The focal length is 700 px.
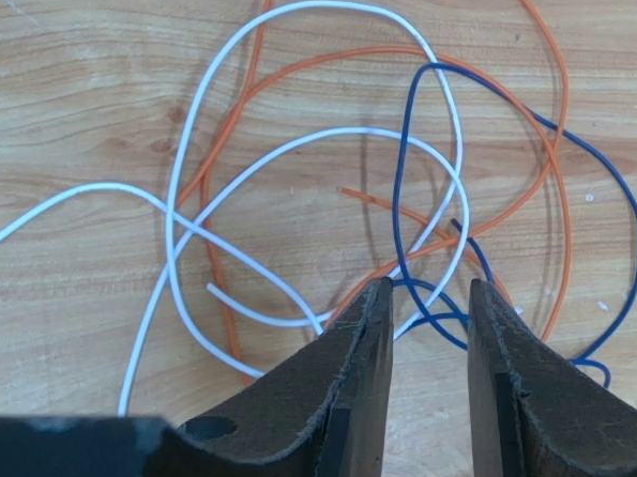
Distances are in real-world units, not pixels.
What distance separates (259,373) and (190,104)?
0.083 meters

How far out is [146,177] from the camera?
0.213 meters

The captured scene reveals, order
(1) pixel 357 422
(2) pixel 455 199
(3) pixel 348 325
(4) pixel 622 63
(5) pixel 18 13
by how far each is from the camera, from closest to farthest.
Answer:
(1) pixel 357 422, (3) pixel 348 325, (5) pixel 18 13, (2) pixel 455 199, (4) pixel 622 63

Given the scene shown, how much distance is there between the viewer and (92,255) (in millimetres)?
208

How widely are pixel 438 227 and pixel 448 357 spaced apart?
4.3 cm

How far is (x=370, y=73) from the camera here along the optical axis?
231 mm

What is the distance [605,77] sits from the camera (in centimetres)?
25.2

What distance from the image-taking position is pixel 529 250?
0.237m

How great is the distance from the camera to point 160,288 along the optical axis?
0.208m

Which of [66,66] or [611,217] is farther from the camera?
[611,217]

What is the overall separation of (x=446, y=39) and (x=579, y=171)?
6.9 cm

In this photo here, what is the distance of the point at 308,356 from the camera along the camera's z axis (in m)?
0.102

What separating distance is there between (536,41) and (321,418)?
0.209 meters

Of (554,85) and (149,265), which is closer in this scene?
(149,265)

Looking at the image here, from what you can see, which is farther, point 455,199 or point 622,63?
point 622,63

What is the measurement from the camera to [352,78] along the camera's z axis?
9.04 inches

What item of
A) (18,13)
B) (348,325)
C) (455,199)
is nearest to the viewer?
(348,325)

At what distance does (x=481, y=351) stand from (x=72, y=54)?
6.27 inches

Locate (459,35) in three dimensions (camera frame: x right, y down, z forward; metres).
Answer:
(0.050, -0.072, 0.240)

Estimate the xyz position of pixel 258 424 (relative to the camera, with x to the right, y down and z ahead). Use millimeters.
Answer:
(-6, 19, 76)

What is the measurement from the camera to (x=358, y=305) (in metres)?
0.125

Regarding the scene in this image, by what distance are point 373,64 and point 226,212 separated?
0.069 metres

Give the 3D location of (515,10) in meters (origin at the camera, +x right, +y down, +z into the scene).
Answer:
(0.073, -0.085, 0.246)
